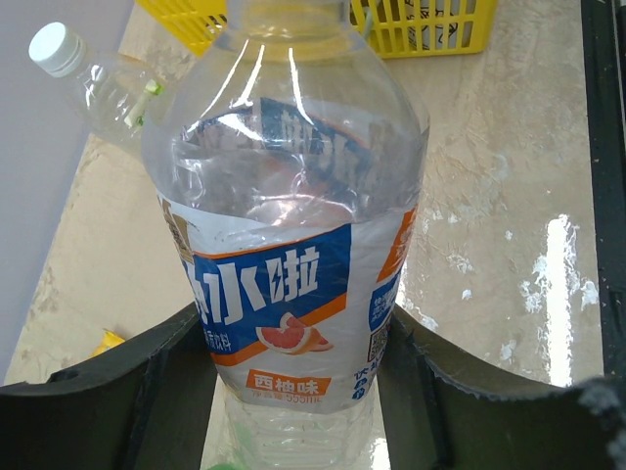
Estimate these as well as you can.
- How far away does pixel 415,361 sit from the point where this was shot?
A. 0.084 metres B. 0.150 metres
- A
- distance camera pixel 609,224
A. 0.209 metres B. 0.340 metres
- B
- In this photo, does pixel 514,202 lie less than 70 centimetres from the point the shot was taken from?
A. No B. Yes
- B
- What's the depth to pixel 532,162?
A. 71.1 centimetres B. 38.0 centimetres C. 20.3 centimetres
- B
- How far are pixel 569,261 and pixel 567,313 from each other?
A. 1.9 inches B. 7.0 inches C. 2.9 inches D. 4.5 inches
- A
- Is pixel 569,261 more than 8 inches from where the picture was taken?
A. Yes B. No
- A
